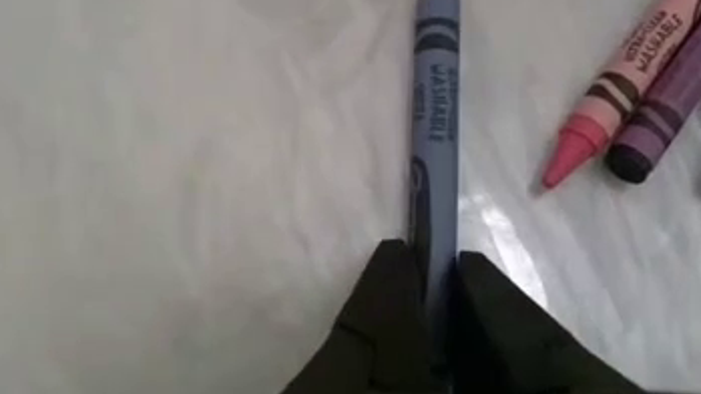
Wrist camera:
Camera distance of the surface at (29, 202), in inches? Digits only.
4.5
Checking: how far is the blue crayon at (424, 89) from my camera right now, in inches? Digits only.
4.6
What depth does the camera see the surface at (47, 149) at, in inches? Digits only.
4.6
